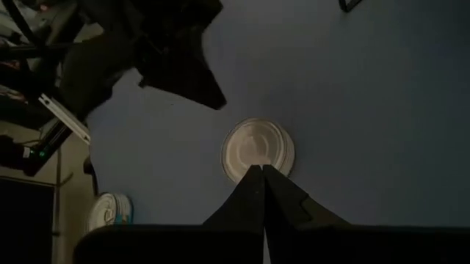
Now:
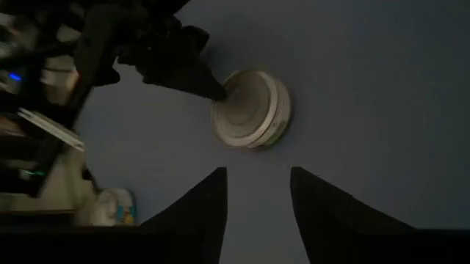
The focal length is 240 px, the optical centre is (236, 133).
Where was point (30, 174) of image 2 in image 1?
[31, 152]
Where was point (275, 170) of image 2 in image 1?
hidden
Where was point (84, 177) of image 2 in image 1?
[85, 171]
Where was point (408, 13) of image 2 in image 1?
[411, 115]
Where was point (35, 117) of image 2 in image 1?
[52, 104]
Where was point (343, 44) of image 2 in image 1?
[352, 124]
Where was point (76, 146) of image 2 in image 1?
[83, 138]
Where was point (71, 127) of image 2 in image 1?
[83, 120]
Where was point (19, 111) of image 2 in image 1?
[40, 96]
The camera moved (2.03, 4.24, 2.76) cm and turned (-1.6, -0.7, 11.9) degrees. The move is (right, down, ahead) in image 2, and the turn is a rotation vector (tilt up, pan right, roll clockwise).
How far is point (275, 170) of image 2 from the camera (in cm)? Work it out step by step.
Same point in image 1: hidden, so can't triangulate
Estimated depth ~ 24.6 cm
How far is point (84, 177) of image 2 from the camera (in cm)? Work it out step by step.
Same point in image 1: (85, 171)
Lens distortion: small
Corrected for the turn = (85, 171) rotated by (1.6, 0.7, -11.9) degrees = (100, 194)
Disparity in y = 194 - 177 = 17 px
Pixels from centre = 194 - 133 = 61 px
Depth = (focal length * move down - pixels from centre * move ahead) / disparity = (240 * 4.24 - 61 * 2.76) / 17 = (1017.6 - 168.36) / 17 = 849.24 / 17 = 50.0 cm
